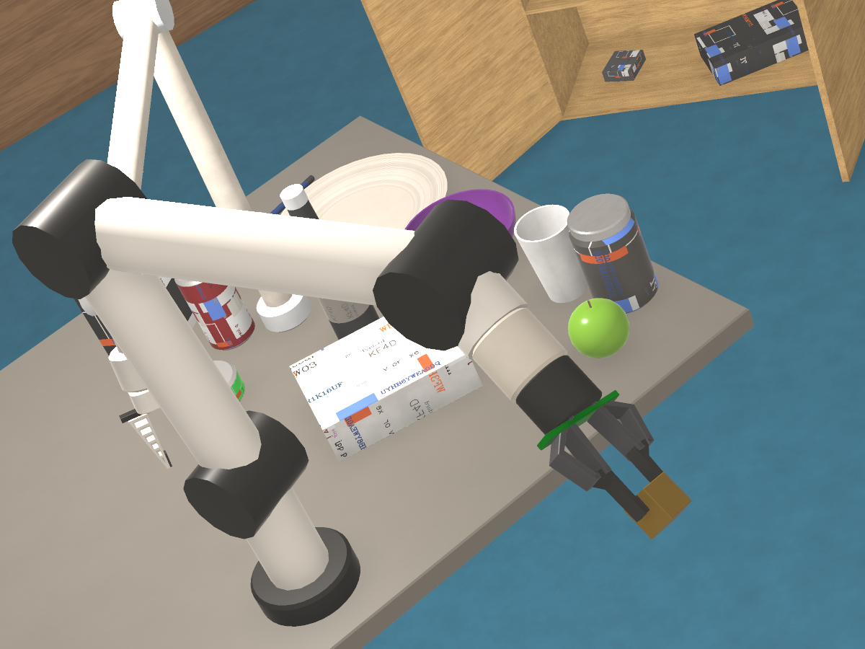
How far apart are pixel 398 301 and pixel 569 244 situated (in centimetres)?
64.0

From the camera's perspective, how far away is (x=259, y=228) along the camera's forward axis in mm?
1603

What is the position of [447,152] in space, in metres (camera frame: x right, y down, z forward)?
(0.031, -0.365, 3.778)

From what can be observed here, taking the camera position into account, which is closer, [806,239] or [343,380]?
[343,380]

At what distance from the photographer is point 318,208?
2.554 metres

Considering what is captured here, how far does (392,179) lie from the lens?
8.348 ft

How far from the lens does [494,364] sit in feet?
5.009

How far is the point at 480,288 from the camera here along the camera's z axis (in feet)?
5.028

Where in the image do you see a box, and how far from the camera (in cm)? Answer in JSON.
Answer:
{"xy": [379, 385], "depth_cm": 211.7}

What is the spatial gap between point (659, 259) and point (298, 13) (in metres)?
1.742

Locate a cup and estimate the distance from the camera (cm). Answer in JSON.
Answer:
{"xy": [551, 252], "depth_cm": 214.6}

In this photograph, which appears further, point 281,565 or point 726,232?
point 726,232

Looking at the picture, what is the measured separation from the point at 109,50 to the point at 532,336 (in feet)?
11.673

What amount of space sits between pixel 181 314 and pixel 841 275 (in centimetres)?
180.1

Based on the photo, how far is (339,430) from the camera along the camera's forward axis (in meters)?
2.099

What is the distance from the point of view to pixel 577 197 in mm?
3736

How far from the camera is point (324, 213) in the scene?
8.351ft

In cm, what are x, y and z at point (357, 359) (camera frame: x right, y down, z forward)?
(-9.2, 4.3, 217.0)
